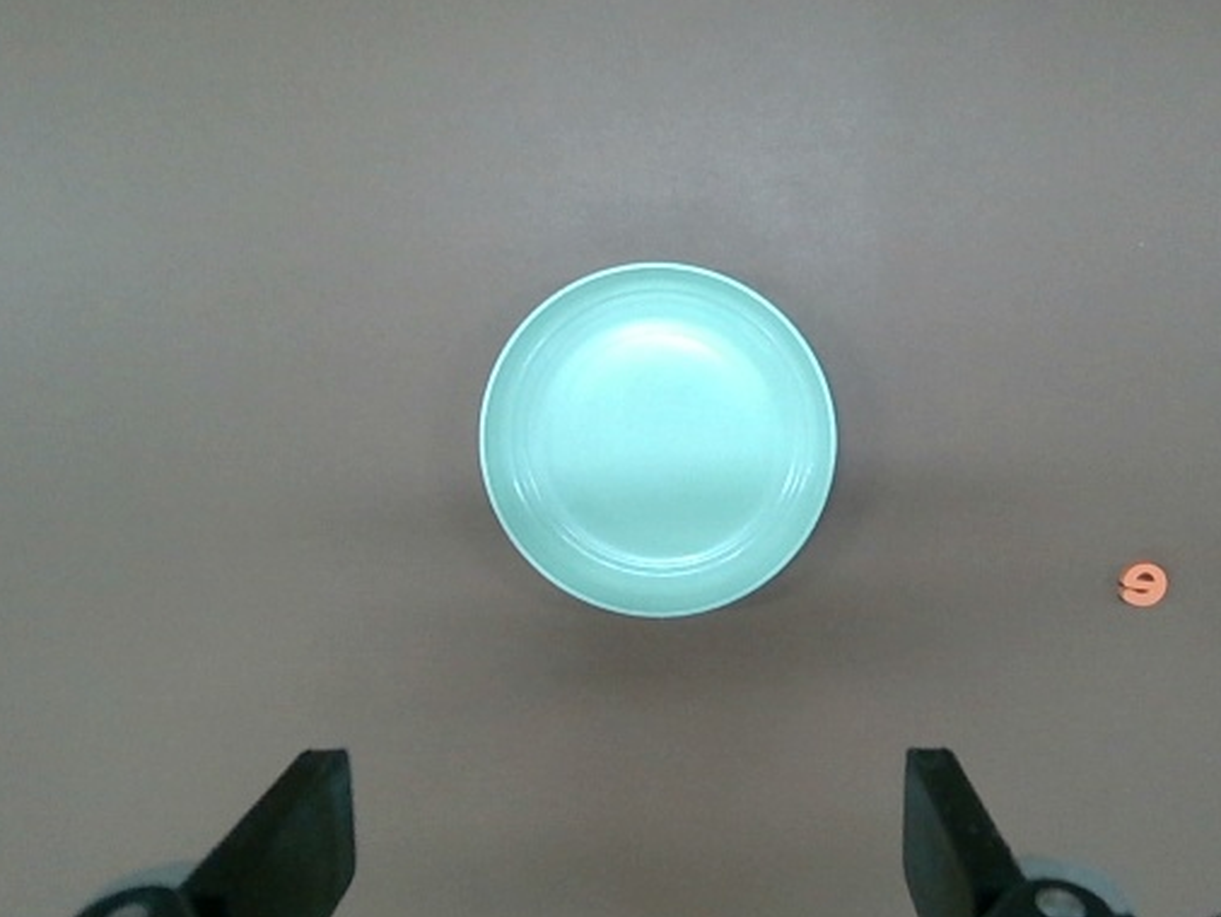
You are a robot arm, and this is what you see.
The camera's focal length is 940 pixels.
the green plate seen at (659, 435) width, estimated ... 19.6 cm
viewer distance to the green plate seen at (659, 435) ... 53.4 cm
